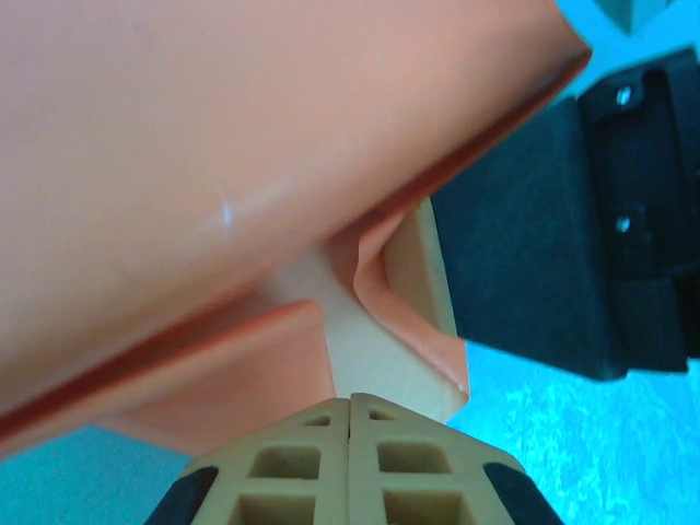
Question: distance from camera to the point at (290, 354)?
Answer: approximately 12.7 cm

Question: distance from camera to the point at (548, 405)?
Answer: approximately 15.2 cm

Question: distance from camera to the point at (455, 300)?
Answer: approximately 10.4 cm

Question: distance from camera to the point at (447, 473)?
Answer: approximately 6.6 cm

